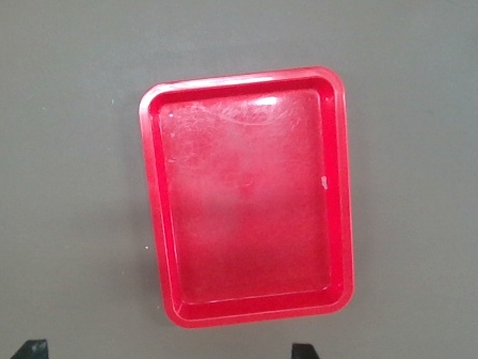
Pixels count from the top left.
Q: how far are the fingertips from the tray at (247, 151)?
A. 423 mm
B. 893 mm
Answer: A
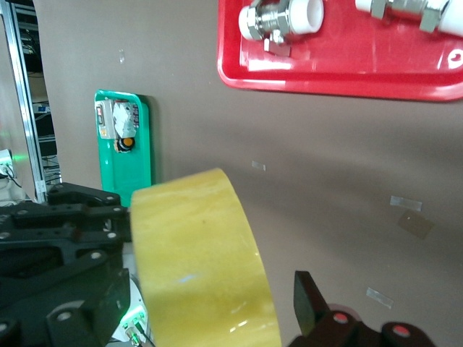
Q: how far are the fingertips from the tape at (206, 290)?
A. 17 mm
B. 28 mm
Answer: B
